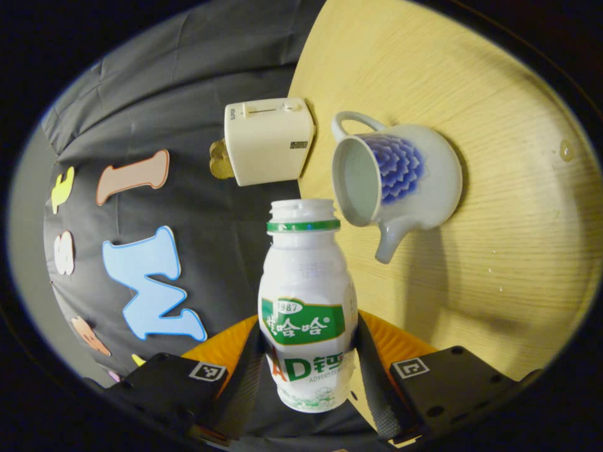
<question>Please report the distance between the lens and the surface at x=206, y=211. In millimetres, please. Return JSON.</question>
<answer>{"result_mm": 519}</answer>
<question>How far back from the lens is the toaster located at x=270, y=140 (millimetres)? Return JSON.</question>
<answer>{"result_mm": 336}</answer>
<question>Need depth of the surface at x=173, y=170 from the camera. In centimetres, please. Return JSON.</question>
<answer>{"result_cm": 49.3}</answer>
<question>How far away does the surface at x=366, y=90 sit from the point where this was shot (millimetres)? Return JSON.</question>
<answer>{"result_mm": 179}</answer>
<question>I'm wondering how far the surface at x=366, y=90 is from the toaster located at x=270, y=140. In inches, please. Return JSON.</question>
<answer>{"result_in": 8.1}</answer>
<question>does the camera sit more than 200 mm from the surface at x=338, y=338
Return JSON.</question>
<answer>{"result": false}</answer>
